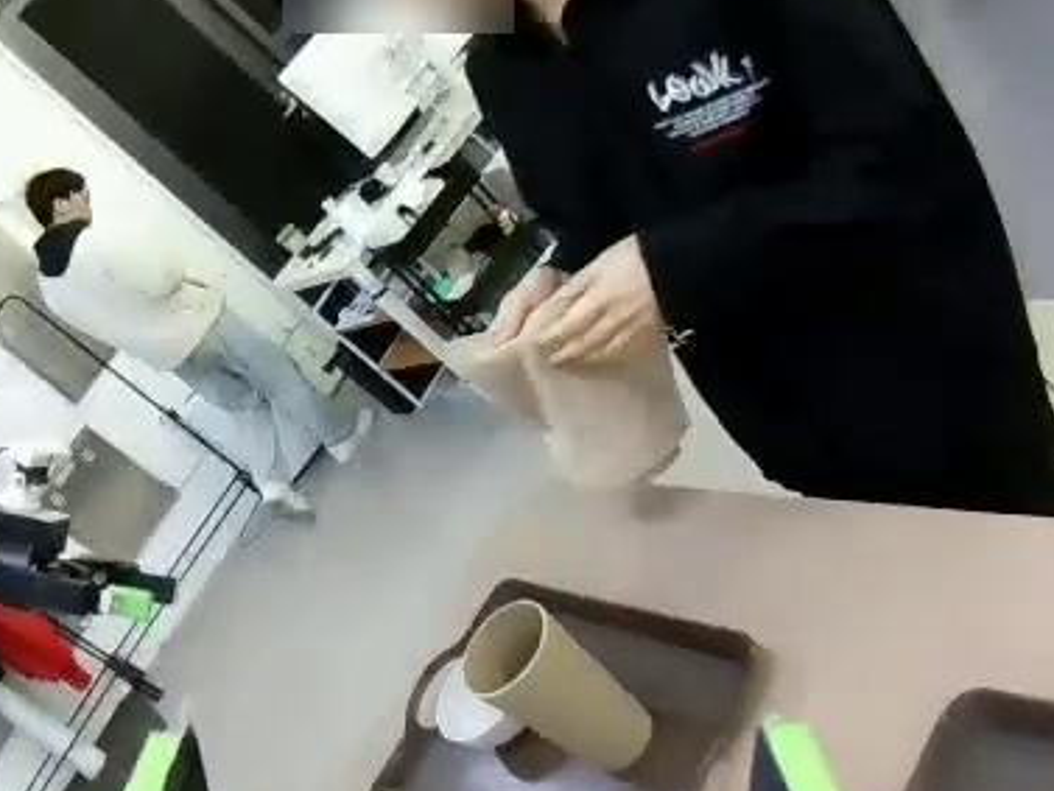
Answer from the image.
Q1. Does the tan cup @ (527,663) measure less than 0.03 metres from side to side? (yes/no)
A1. No

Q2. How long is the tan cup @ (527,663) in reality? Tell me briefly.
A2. It comes to about 0.169 metres.

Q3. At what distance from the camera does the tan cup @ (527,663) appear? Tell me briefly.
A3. It's 0.807 metres away.

